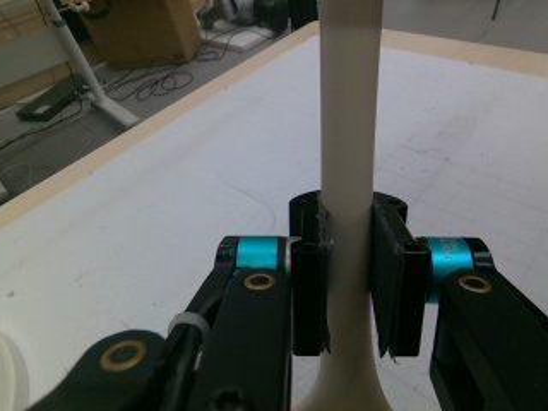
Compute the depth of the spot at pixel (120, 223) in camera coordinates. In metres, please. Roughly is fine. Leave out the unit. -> 0.36
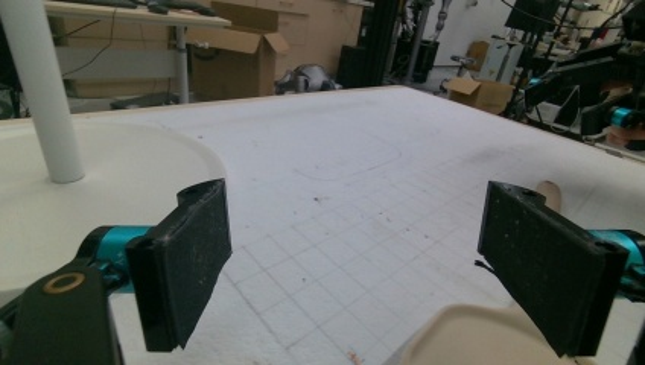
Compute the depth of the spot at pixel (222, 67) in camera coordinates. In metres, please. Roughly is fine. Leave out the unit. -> 2.32
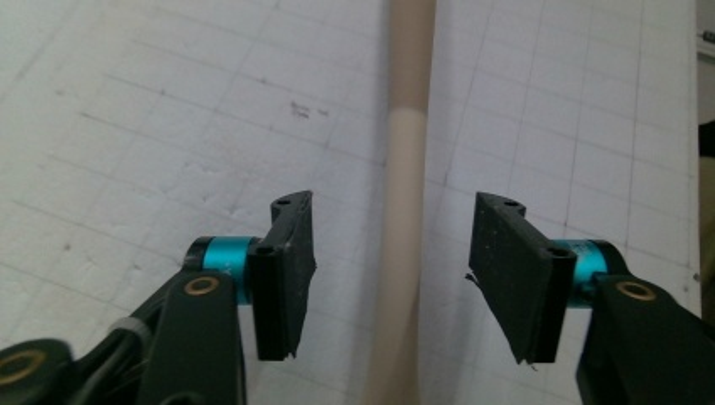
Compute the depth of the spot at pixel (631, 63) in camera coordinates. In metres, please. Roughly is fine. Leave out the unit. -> 0.17
